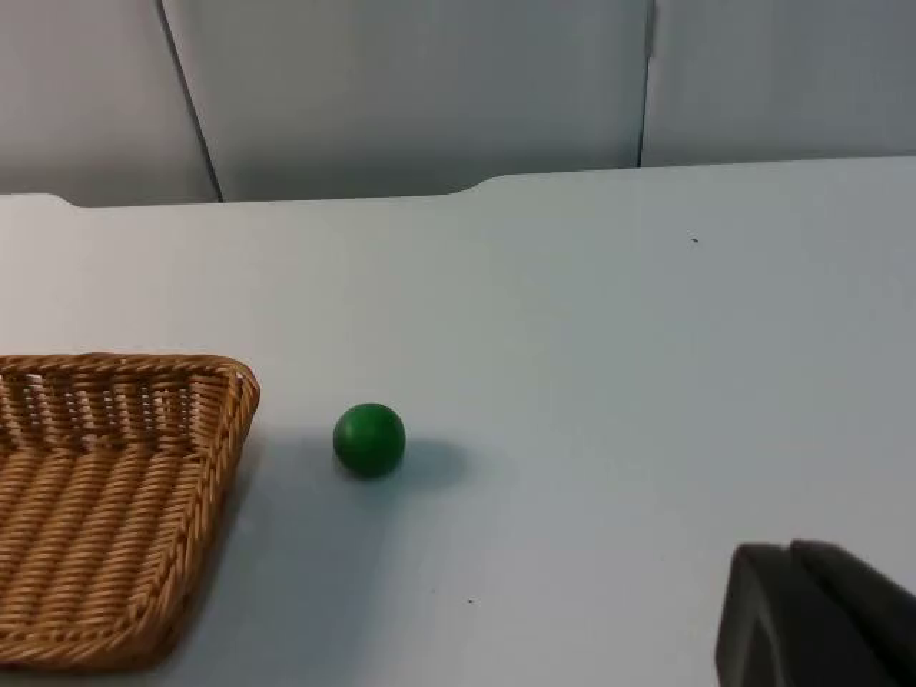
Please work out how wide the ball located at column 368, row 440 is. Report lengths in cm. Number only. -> 4.4
